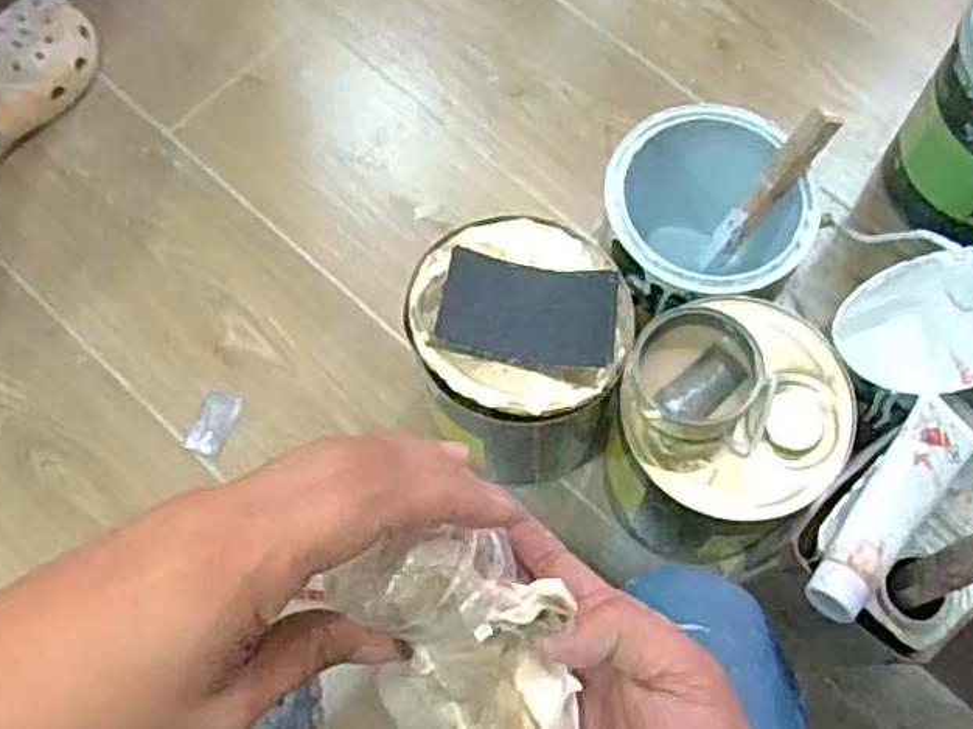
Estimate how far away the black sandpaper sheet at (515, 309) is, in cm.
64.5
